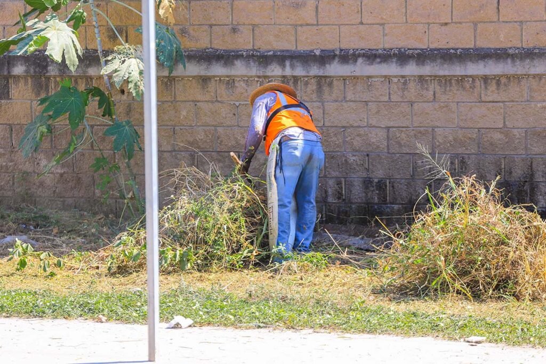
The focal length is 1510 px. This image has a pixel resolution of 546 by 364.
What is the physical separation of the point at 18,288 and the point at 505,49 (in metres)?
6.17

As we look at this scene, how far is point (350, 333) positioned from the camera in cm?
971

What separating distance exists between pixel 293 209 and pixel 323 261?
0.78 m

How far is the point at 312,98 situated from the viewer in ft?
54.7

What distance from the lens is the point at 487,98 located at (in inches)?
631

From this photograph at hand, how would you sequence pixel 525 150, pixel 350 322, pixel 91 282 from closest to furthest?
pixel 350 322 → pixel 91 282 → pixel 525 150

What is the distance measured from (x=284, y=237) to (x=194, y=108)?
13.2 ft

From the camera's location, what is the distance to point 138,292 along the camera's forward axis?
11.7 metres

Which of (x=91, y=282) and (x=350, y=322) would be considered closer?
(x=350, y=322)

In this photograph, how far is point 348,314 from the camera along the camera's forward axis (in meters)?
10.4

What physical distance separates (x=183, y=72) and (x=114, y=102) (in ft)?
3.49

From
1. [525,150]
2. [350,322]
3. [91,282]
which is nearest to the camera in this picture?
[350,322]

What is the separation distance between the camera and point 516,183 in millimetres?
16078

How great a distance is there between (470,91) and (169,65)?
10.5 feet

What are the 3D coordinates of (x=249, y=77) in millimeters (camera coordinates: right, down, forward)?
(-258, -1162, 16828)

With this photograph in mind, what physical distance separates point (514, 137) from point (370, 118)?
159 centimetres

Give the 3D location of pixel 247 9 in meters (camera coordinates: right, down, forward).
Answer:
(-0.29, -1.91, 16.75)

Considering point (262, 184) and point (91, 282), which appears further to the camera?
point (262, 184)

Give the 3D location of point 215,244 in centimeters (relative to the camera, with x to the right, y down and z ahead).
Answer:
(-52, 56, 1355)

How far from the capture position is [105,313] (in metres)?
10.6

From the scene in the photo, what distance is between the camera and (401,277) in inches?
471

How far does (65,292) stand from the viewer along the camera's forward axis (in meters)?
12.0
